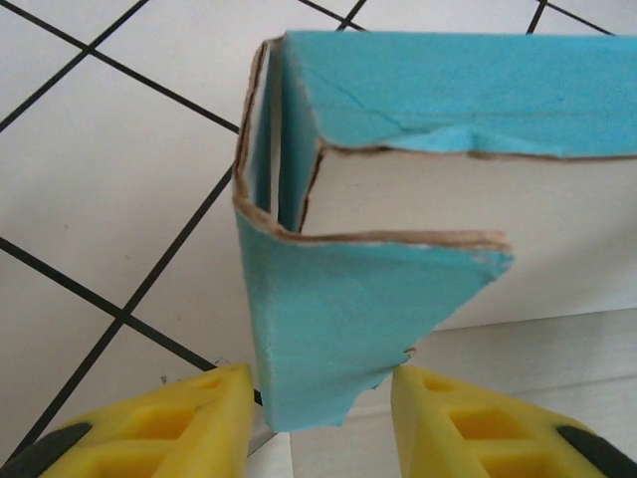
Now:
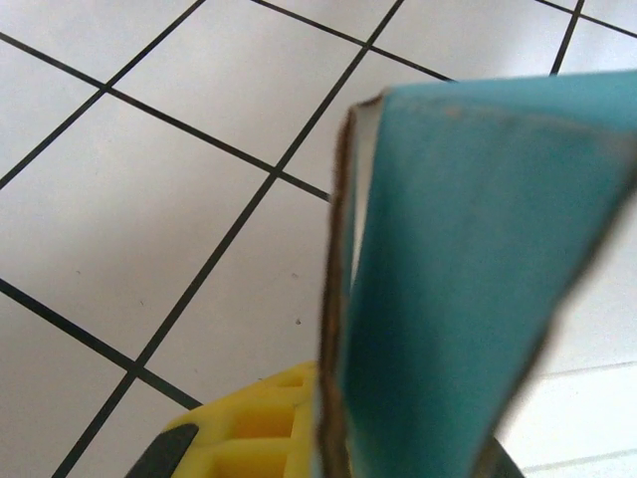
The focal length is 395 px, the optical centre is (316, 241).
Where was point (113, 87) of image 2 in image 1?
[96, 48]
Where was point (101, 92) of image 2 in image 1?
[83, 53]
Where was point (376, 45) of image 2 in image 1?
[355, 22]
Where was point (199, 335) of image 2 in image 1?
[179, 287]
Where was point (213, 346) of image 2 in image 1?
[192, 297]
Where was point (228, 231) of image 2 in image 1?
[207, 194]
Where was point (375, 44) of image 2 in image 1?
[354, 21]
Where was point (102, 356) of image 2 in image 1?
[88, 303]
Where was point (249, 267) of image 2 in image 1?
[226, 227]
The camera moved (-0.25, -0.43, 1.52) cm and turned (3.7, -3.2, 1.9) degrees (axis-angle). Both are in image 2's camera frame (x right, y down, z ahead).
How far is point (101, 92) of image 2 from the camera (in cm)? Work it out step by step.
In image 1: (83, 53)
Lens distortion: small
Corrected for the turn = (83, 53) rotated by (-3.7, 3.2, -1.9) degrees = (112, 95)
Parallax in x = 112 - 101 = 11 px
Pixels from centre = 112 - 316 = -204 px
Depth = (focal length * move right - pixels from centre * move ahead) / parallax = (395 * (-0.25) - (-204) * 1.52) / 11 = (-98.75 - (-310.08)) / 11 = 211.33 / 11 = 19.2 cm
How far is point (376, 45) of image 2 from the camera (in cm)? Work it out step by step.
In image 1: (355, 22)
Lens distortion: small
Corrected for the turn = (355, 22) rotated by (-3.7, 3.2, -1.9) degrees = (369, 51)
Parallax in x = 369 - 376 = -7 px, too small to triangulate
Depth by eye: about 22.2 cm
